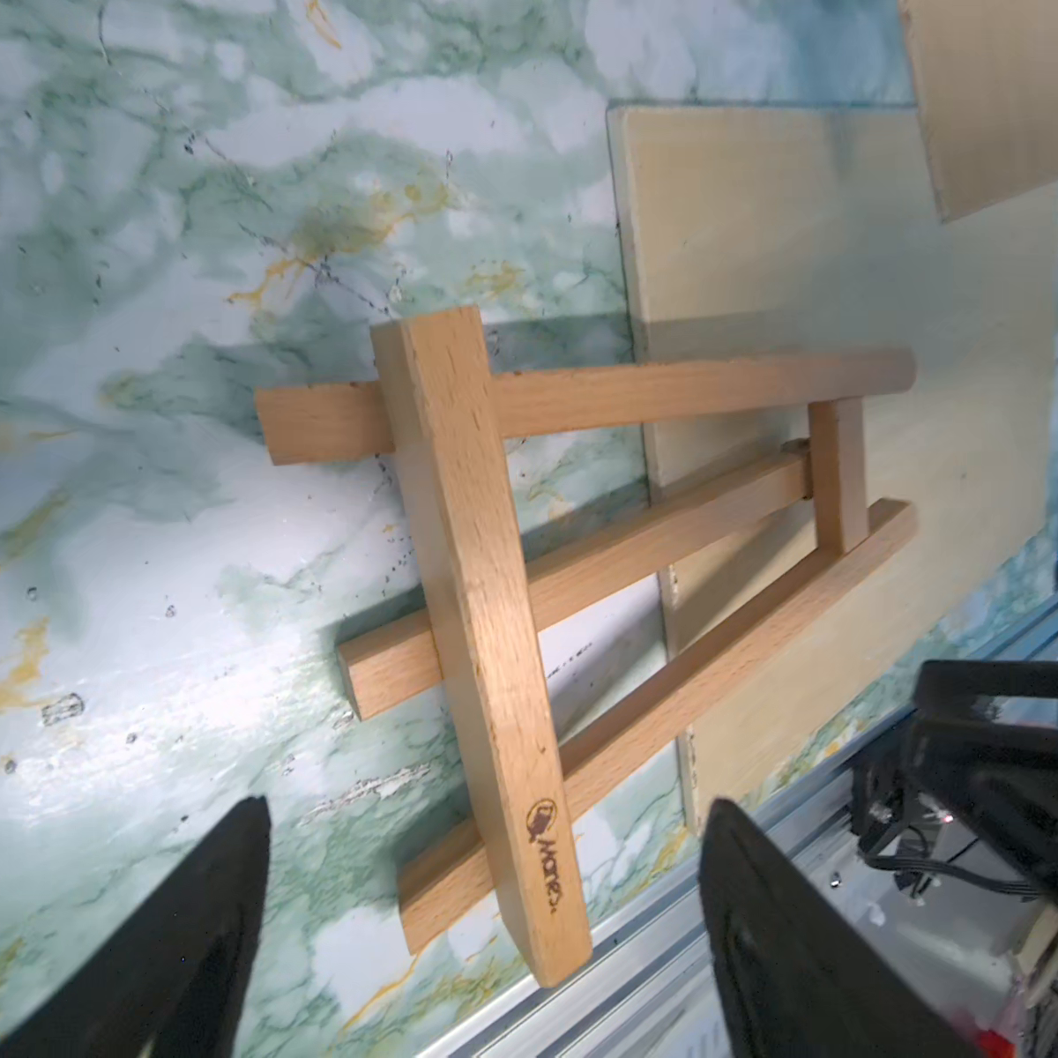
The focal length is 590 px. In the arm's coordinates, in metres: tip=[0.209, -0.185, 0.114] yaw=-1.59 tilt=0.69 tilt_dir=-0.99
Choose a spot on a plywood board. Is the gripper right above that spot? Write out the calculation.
Plywood board: at (789, 244)
Going straight down, the gripper lands at: (287, 647)
Error right in the image: about 0.238 m
Error up in the image: about 0.143 m
Image right, in the arm's axes = (cos(yaw), sin(yaw)) = (cos(-1.59), sin(-1.59)) = (-0.019, -1.000)
Image up, in the arm's axes = (-sin(yaw), cos(yaw)) = (1.000, -0.019)
Move = error right * image right + error up * image up = 0.238 * (-0.019, -1.000) + 0.143 * (1.000, -0.019) = (0.138, -0.241) m
Goal = tip + move = (0.209, -0.185) + (0.138, -0.241) = (0.347, -0.426) m
Distance to move = sqrt(0.138^2 + (-0.241)^2) = 0.278 m
Lined up (within 0.02 m)? 0.278 >= 0.02, so no
